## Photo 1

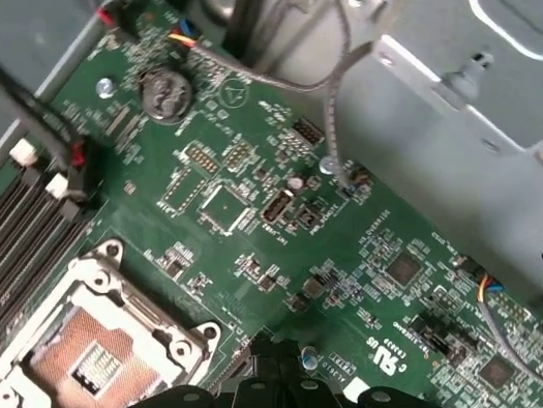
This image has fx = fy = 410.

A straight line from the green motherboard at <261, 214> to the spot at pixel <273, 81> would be 0.055 meters long.
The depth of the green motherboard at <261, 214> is 0.175 meters.
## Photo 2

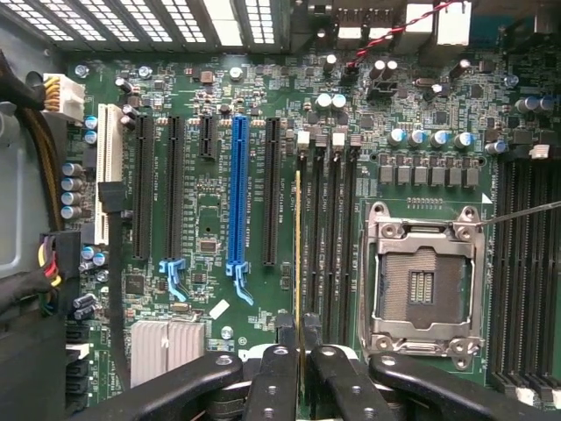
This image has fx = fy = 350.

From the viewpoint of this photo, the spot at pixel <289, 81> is 0.219 meters away.
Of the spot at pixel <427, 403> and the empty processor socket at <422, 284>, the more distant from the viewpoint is the empty processor socket at <422, 284>.
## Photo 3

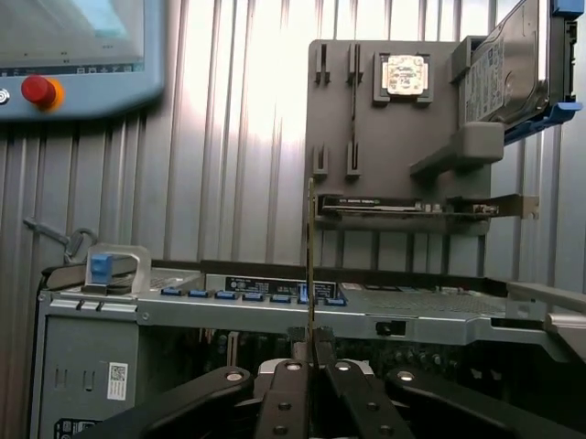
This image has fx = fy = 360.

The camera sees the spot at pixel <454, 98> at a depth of 0.400 meters.
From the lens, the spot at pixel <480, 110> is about 0.344 meters away.
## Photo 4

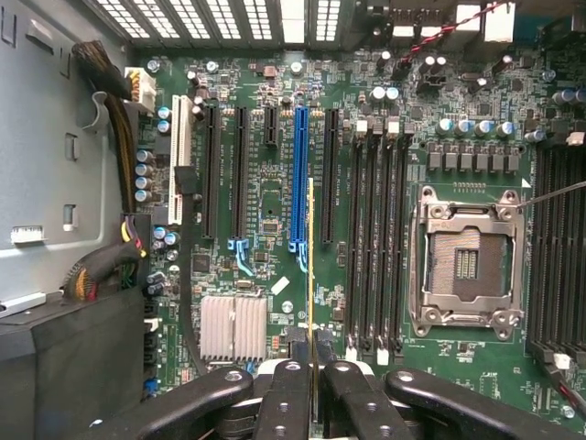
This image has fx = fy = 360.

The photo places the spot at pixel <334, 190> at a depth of 0.249 meters.
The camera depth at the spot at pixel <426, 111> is 0.248 meters.
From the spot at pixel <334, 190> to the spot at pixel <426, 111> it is 0.083 meters.
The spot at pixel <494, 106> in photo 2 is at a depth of 0.214 meters.
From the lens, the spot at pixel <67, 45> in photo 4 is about 0.190 meters away.
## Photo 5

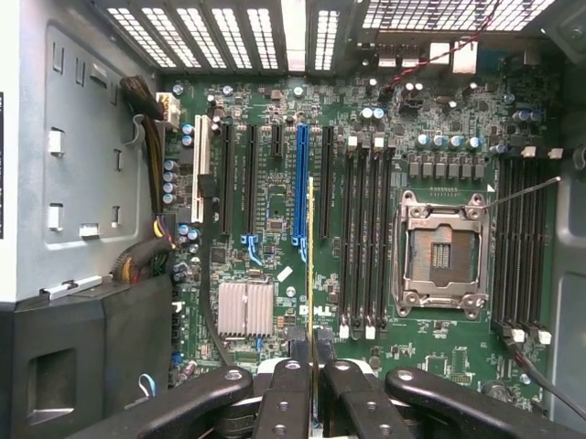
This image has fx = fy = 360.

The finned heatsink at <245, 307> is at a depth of 0.297 meters.
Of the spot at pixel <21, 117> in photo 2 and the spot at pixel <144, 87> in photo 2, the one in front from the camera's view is the spot at pixel <21, 117> in photo 2.
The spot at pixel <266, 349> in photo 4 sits 0.254 meters from the camera.
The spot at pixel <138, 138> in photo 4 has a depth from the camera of 0.255 meters.
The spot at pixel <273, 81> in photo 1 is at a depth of 0.157 meters.
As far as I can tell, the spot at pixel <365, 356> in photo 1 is 0.176 meters from the camera.
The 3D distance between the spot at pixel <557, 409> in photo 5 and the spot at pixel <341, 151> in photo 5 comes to 0.272 meters.
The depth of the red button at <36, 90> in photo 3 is 0.365 meters.
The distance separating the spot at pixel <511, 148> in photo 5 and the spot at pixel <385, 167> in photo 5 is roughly 0.101 meters.
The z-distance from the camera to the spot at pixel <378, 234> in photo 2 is 0.213 meters.
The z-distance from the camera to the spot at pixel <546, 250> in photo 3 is 0.402 meters.
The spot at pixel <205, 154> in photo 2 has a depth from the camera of 0.212 meters.
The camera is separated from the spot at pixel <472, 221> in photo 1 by 0.190 meters.
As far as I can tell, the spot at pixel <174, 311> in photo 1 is 0.177 meters from the camera.
